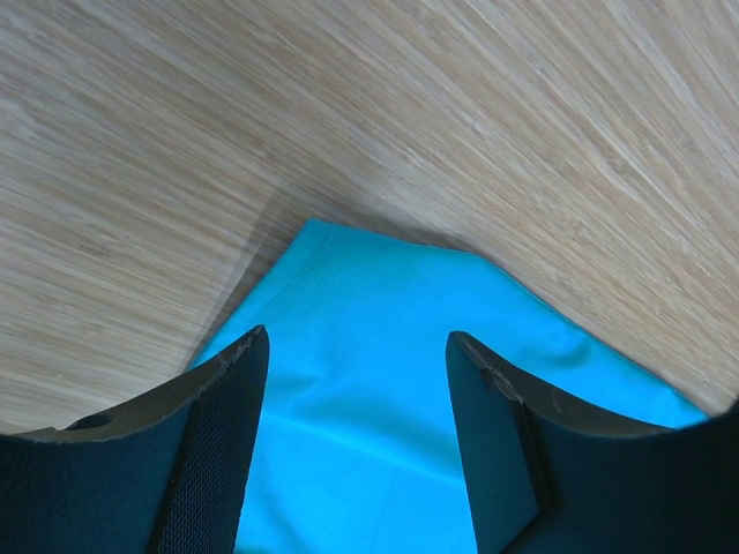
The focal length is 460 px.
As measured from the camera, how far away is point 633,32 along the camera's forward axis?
0.180m

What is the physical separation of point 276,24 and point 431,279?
0.388 ft

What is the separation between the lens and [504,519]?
0.091 metres

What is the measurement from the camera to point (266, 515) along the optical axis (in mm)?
251

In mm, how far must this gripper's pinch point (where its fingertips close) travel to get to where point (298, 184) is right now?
64

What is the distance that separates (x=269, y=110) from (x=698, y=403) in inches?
13.57

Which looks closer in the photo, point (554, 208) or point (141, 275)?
point (141, 275)

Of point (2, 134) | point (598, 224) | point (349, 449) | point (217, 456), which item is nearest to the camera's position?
point (217, 456)

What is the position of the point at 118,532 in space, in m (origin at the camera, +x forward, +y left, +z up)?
(0.060, 0.034, -0.034)

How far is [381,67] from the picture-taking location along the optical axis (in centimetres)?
16.1

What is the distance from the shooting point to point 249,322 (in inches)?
7.58

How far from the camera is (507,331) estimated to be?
235 millimetres

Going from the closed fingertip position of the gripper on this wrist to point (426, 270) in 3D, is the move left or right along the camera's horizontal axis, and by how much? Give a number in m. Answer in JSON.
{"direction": "right", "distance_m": 0.028}

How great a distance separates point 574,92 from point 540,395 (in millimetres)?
147

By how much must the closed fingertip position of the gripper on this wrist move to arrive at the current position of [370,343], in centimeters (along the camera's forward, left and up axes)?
(6.6, -0.3, -1.2)

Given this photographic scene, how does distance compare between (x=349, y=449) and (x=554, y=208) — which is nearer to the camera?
(x=554, y=208)

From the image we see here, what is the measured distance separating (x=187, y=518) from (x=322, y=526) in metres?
0.219

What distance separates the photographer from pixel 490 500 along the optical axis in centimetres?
9.9

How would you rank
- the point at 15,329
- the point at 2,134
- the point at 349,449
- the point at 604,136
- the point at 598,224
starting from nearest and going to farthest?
the point at 2,134 → the point at 15,329 → the point at 604,136 → the point at 598,224 → the point at 349,449

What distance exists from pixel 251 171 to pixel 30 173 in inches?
2.78

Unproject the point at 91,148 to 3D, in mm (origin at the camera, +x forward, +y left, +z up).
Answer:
(149, 92, 43)

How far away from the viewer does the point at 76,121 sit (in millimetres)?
144

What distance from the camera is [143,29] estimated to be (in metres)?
0.138

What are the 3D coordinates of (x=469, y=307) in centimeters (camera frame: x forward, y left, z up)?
(22.0, -4.8, -1.4)

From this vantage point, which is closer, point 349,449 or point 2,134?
point 2,134

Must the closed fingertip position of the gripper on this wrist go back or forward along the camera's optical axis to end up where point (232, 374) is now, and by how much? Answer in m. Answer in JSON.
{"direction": "back", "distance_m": 0.045}

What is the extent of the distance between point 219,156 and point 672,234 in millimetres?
227
